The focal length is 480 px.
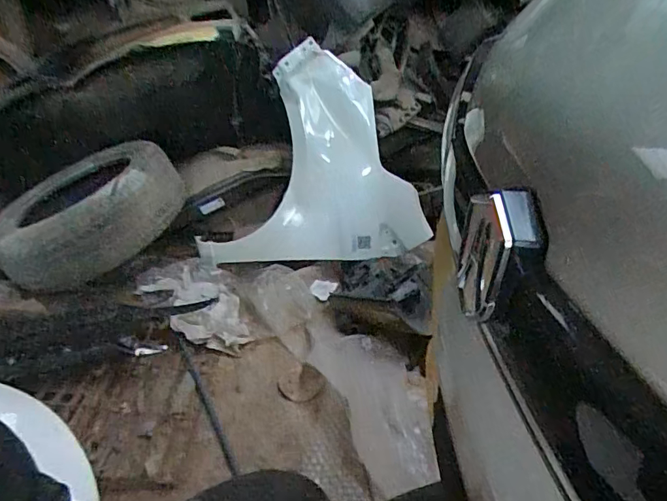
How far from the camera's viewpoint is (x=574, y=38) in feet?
1.567

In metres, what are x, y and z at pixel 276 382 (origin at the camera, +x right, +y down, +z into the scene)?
(-0.150, 0.347, 1.266)

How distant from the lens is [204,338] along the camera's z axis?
1.378 m

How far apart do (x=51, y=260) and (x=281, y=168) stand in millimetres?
851

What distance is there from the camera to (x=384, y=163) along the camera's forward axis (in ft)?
6.700

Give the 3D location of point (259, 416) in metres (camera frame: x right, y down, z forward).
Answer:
(-0.182, 0.404, 1.173)

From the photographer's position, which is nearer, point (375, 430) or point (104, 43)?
point (375, 430)

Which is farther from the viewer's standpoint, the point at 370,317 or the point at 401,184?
the point at 401,184

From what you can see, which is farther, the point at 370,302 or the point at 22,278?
the point at 22,278

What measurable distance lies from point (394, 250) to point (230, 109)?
945 mm

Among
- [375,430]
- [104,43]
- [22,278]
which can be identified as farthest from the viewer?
[104,43]

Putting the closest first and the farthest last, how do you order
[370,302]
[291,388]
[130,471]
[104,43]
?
[130,471] < [291,388] < [370,302] < [104,43]

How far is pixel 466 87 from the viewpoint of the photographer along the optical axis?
18.60 inches

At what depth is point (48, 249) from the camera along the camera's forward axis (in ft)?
4.995

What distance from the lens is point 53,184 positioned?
1.982 meters

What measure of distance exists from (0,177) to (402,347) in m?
2.048

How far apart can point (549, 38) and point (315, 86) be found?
1330mm

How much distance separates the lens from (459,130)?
457 mm

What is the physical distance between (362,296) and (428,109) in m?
0.914

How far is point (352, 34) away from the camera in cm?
206.8

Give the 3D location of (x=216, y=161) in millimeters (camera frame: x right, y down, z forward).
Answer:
(-476, -363, 1958)

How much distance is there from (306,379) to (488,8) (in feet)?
5.141

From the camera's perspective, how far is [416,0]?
181.8cm
